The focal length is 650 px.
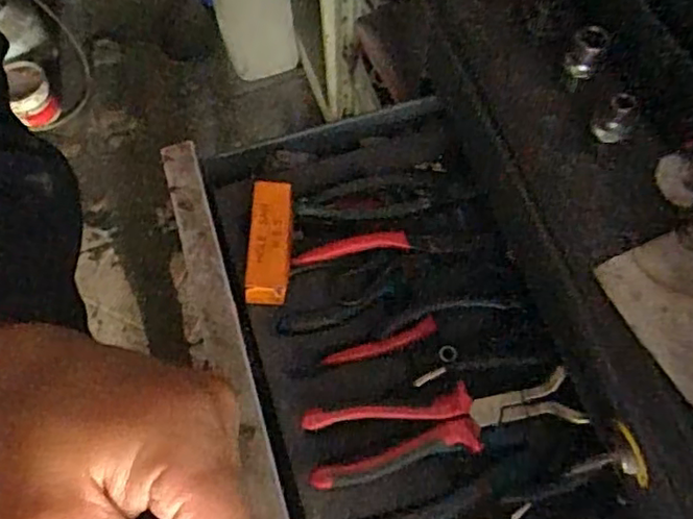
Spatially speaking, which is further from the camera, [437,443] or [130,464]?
[437,443]

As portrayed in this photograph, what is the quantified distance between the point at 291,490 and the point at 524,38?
32.6 centimetres

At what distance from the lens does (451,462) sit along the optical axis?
40.5 centimetres

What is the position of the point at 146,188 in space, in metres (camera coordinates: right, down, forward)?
(-0.507, -0.181, 1.659)

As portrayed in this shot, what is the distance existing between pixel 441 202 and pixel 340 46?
0.891 m

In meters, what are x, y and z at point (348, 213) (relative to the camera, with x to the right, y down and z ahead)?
(0.001, -0.033, 0.471)

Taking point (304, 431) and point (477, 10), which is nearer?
point (304, 431)

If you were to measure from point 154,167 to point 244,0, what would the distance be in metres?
0.487

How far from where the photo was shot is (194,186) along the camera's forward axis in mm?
464

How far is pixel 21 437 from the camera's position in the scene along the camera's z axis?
0.198 meters

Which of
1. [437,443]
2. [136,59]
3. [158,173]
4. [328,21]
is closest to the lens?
[437,443]

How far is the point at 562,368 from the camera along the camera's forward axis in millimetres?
400

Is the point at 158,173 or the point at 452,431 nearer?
the point at 452,431

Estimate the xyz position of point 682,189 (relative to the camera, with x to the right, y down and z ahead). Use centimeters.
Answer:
(18.7, -3.9, 36.4)

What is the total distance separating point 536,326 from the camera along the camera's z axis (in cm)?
42.0

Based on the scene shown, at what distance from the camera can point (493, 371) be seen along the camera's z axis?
16.16 inches

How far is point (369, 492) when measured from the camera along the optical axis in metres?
0.398

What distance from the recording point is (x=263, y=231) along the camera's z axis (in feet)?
1.471

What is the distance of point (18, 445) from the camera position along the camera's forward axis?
0.650 ft

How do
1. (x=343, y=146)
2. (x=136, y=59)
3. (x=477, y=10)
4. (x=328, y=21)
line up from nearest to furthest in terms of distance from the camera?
(x=477, y=10)
(x=343, y=146)
(x=328, y=21)
(x=136, y=59)

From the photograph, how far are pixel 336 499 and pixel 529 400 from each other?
13.2cm

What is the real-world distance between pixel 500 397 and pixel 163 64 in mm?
1699

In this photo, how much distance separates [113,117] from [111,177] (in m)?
0.162
